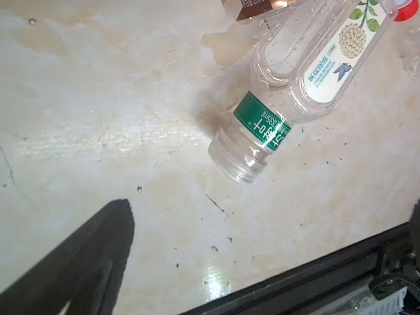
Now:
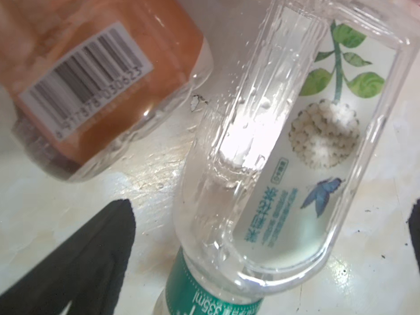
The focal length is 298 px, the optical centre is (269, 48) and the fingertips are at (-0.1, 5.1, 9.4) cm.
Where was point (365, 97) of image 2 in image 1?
[370, 31]
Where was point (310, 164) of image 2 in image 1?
[343, 52]
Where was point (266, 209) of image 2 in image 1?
[321, 66]
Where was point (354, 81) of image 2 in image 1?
[369, 21]
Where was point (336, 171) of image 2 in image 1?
[351, 61]
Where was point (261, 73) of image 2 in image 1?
[333, 2]
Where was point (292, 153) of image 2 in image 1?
[338, 44]
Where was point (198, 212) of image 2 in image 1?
[292, 55]
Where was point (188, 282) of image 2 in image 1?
[258, 106]
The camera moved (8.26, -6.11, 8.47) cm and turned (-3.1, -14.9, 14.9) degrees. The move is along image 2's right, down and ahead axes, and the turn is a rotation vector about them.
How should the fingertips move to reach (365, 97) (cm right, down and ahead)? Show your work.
Same point in image 1: (370, 31)
Lens distortion: small
Corrected for the turn = (370, 31) rotated by (3.1, 14.9, -14.9) degrees = (456, -29)
Parallax in y = -29 - 97 = -126 px
Pixels from centre = -29 - 48 = -77 px
Depth = (focal length * move down - pixels from centre * move ahead) / parallax = (298 * (-6.11) - (-77) * 8.47) / (-126) = (-1820.78 - (-652.19)) / (-126) = -1168.59 / (-126) = 9.3 cm
Right of the camera = (x - centre x) * depth / focal length = (365 - 269) * 9.3 / 298 = 3.0 cm
Down from the camera = (y - centre y) * depth / focal length = (97 - 48) * 9.3 / 298 = 1.5 cm
From the fingertips = (right, down, depth) - fingertips = (3.0, 1.5, 9.3) - (-0.1, 5.1, 9.4) = (3.1, -3.6, -0.1) cm
If I closed now, would that point be between the fingertips? no
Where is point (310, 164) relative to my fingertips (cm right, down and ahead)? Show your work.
Same point in image 1: (343, 52)
Lens distortion: small
Corrected for the turn = (343, 52) rotated by (3.1, 14.9, -14.9) degrees = (429, 3)
Parallax in y = 3 - 164 = -161 px
Pixels from centre = 3 - 48 = -45 px
Depth = (focal length * move down - pixels from centre * move ahead) / parallax = (298 * (-6.11) - (-45) * 8.47) / (-161) = (-1820.78 - (-381.15)) / (-161) = -1439.63 / (-161) = 8.9 cm
Right of the camera ~ 1.2 cm
Down from the camera ~ 3.3 cm
From the fingertips = (right, down, depth) - fingertips = (1.2, 3.3, 8.9) - (-0.1, 5.1, 9.4) = (1.3, -1.8, -0.5) cm
If I closed now, would that point be between the fingertips? no
